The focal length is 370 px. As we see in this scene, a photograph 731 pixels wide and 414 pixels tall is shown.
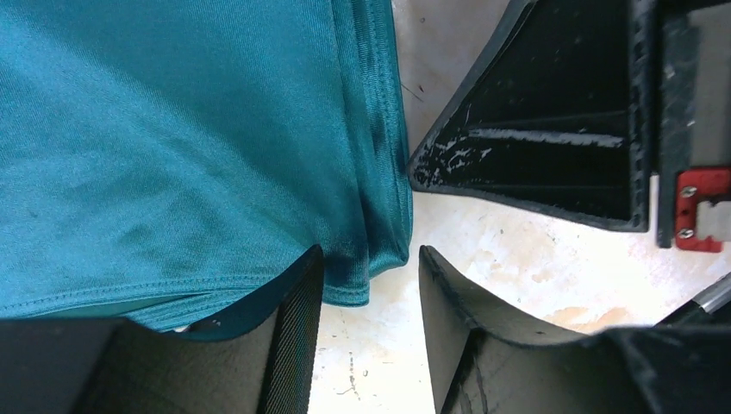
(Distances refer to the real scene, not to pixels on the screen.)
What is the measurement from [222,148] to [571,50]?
118 mm

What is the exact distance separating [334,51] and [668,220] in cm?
11.1

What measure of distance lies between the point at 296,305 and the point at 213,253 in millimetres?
76

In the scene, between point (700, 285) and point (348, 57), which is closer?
point (348, 57)

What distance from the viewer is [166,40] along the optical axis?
0.129m

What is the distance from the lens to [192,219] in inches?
5.94

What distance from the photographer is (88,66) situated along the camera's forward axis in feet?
0.419

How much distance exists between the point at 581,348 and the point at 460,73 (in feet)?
0.415

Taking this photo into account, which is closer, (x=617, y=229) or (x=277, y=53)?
(x=617, y=229)

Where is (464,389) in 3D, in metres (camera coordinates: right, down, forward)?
(0.020, 0.038, 0.078)

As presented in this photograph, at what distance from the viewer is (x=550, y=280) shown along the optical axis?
184mm

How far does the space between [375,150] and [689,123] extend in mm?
99

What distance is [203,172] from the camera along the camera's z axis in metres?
0.143

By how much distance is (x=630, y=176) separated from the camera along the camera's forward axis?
88 millimetres

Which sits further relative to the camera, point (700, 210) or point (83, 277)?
point (83, 277)

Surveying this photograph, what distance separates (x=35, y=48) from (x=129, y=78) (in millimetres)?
31

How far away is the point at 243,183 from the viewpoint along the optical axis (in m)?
0.146

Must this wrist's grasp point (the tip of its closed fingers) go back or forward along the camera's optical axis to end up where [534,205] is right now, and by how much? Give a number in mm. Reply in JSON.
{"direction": "back", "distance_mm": 38}

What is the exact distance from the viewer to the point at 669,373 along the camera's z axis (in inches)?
1.20

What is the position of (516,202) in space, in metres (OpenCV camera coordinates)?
(0.045, -0.001, 0.116)

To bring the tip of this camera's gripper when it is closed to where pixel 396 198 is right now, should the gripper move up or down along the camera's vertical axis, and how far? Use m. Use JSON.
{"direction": "up", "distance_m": 0.023}

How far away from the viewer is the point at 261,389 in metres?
0.069

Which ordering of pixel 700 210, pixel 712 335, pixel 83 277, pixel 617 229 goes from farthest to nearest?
pixel 83 277, pixel 617 229, pixel 700 210, pixel 712 335

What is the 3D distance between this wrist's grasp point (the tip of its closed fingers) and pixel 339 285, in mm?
23

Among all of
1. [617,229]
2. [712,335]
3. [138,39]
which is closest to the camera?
[712,335]

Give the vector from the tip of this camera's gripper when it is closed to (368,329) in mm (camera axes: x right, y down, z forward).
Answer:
(-2, 41, 34)

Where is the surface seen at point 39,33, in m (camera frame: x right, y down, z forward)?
(-0.112, -0.059, 0.124)
